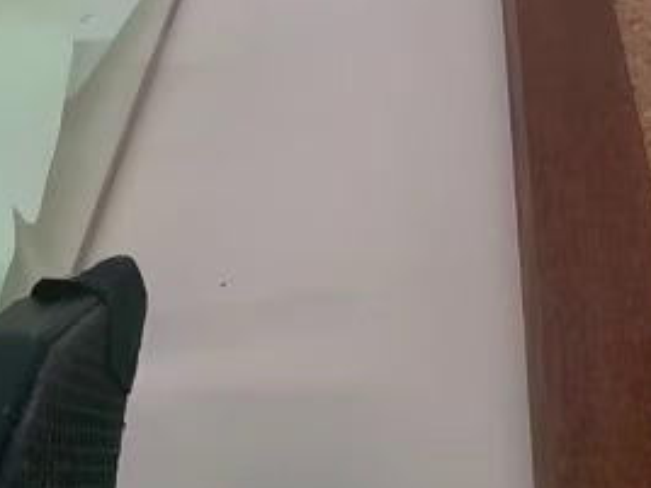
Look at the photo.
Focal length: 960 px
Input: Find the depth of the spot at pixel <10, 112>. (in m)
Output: 0.153 m.
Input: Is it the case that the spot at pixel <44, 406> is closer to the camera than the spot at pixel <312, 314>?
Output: Yep.
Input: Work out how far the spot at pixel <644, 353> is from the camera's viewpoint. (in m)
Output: 0.124 m.
